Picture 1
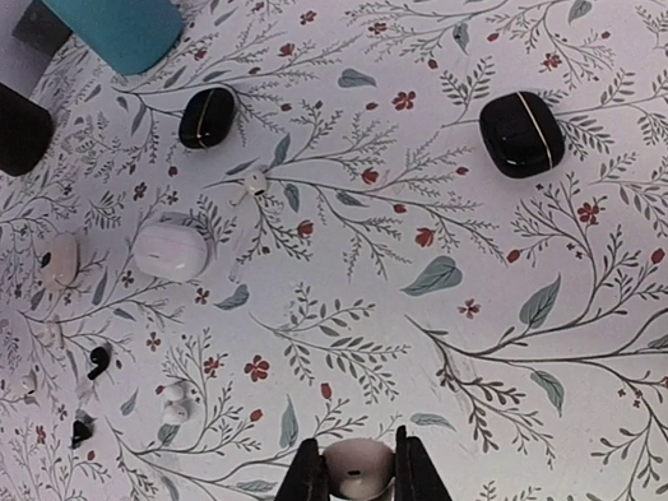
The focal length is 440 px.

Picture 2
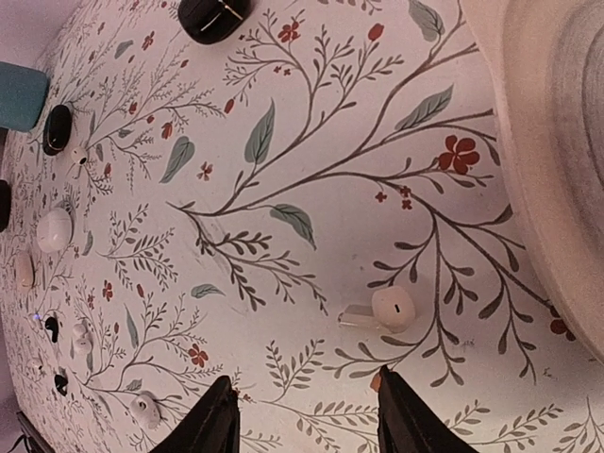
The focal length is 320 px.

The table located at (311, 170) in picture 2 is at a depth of 13.7 centimetres.
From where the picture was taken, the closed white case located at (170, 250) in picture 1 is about 28.6 centimetres away.
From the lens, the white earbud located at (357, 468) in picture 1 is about 8.1 centimetres away.
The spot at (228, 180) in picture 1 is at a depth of 31.6 centimetres.
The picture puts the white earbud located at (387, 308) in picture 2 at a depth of 11.4 centimetres.
